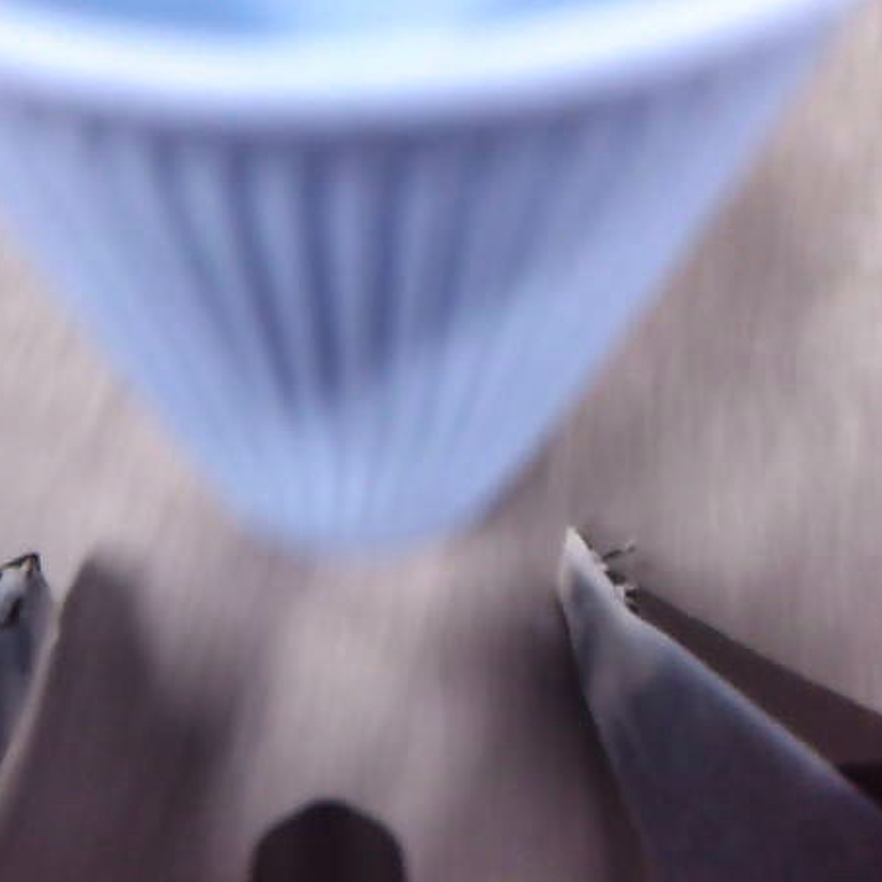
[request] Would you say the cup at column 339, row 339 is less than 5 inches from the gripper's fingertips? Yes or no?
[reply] Yes.
